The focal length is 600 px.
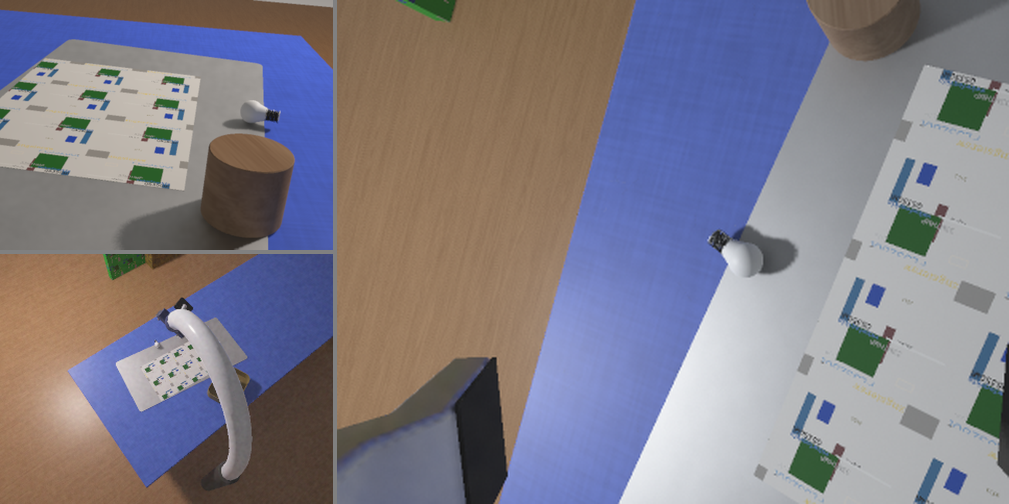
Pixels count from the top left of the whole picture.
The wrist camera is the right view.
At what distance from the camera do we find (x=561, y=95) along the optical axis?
4.446 feet

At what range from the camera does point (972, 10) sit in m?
0.370

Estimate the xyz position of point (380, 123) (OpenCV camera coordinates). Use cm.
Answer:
(-79.7, -35.1, 164.5)

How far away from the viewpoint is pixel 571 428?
0.493 meters

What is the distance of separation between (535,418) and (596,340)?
90mm

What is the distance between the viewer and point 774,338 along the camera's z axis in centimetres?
41.6

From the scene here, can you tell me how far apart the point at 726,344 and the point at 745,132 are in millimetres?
156

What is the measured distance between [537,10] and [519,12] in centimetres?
5.5

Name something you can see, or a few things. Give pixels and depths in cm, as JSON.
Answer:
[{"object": "bulb", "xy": [737, 254], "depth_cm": 40.7}]

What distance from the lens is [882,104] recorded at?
392 millimetres

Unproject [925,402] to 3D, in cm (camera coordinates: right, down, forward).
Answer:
(15.5, 9.3, 36.8)

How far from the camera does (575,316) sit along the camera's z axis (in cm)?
49.9

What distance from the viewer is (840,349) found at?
394 millimetres

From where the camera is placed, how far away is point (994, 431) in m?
0.350

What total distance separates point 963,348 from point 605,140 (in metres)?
0.309
